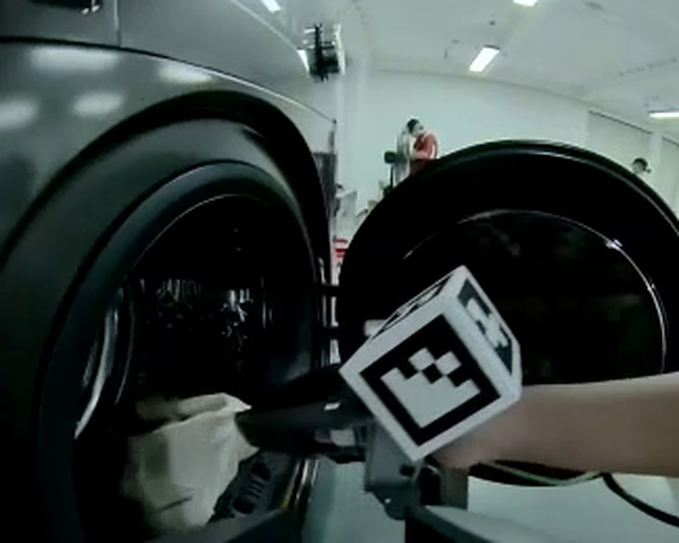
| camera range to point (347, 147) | 501.8 centimeters |
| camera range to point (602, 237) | 25.4 centimeters |
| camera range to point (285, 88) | 22.3 centimeters |
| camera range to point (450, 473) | 18.1 centimeters |
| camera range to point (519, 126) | 487.2 centimeters |
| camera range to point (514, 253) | 30.3 centimeters |
